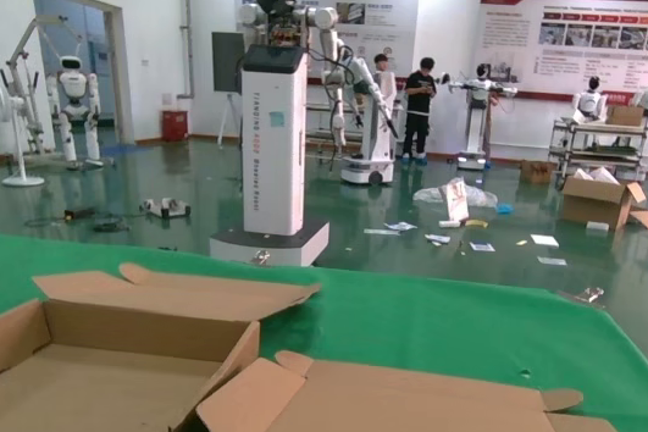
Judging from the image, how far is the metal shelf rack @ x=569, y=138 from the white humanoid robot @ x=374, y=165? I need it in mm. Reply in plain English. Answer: The segment joining the metal shelf rack @ x=569, y=138 and the white humanoid robot @ x=374, y=165 has a length of 2891 millimetres.
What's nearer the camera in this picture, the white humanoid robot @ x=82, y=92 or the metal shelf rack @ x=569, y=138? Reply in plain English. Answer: In the comparison between the white humanoid robot @ x=82, y=92 and the metal shelf rack @ x=569, y=138, the closer to the camera is the white humanoid robot.
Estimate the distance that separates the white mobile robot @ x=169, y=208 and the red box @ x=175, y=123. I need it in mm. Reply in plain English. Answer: The actual distance between the white mobile robot @ x=169, y=208 and the red box @ x=175, y=123 is close to 3569 millimetres.
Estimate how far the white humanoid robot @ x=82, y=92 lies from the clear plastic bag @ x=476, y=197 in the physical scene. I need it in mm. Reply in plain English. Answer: Taking depth into account, the clear plastic bag @ x=476, y=197 and the white humanoid robot @ x=82, y=92 are 4767 millimetres apart.
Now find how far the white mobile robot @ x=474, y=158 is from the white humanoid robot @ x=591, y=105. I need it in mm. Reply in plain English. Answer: The Euclidean distance from the white humanoid robot @ x=591, y=105 to the white mobile robot @ x=474, y=158 measures 1712 millimetres.
